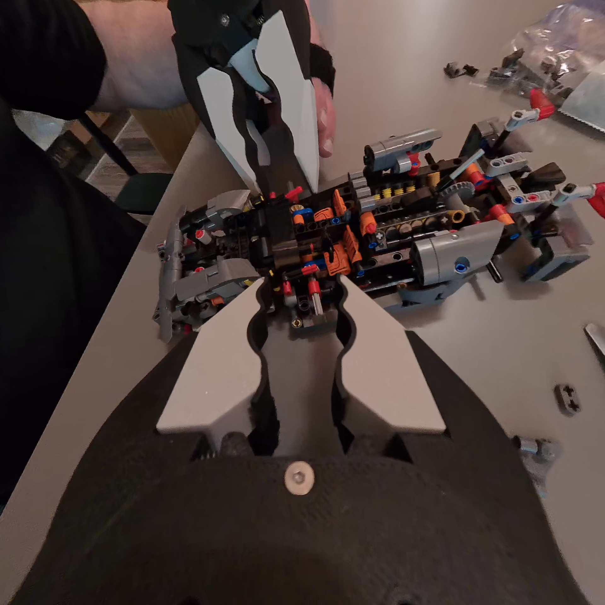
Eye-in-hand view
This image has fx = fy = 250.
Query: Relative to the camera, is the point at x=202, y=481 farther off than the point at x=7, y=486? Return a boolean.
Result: False
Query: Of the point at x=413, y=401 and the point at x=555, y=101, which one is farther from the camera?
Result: point at x=555, y=101
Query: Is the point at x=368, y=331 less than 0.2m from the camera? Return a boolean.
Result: True
